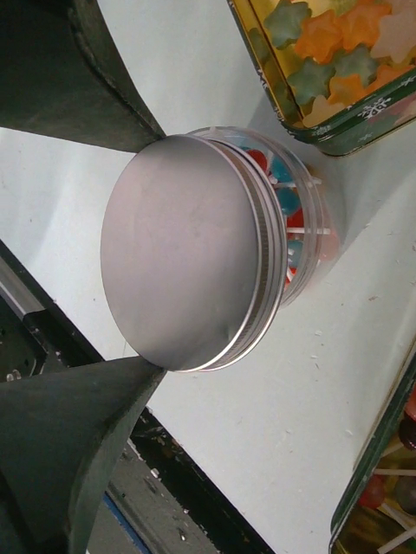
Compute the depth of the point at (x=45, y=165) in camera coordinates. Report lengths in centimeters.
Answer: About 29.8 centimeters from the camera.
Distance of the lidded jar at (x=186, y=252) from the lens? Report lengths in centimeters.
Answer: Around 11.8 centimeters.
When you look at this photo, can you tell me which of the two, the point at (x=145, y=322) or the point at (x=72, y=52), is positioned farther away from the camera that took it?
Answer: Farther: the point at (x=145, y=322)
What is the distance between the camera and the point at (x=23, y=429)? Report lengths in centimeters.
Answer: About 8.3 centimeters.
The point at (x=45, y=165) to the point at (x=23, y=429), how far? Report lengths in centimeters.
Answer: 26.5 centimeters or so.
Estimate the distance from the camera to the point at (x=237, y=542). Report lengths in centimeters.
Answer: 24.5 centimeters.
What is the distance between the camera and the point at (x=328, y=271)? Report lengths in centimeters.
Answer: Depth: 19.0 centimeters.
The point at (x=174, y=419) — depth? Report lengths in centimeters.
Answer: About 25.7 centimeters from the camera.
